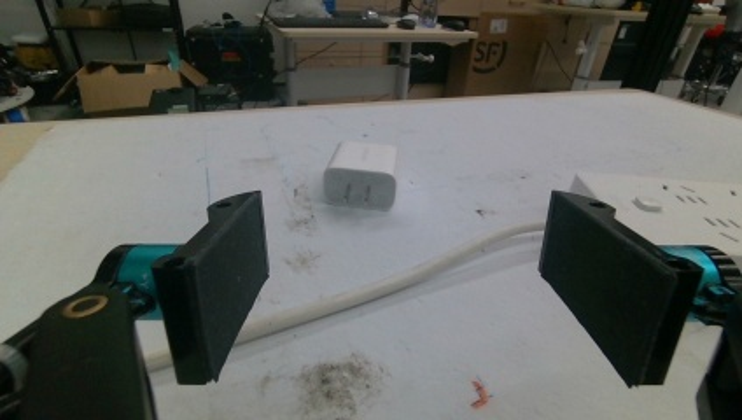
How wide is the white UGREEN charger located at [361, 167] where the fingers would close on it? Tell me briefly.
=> 44 mm or so.
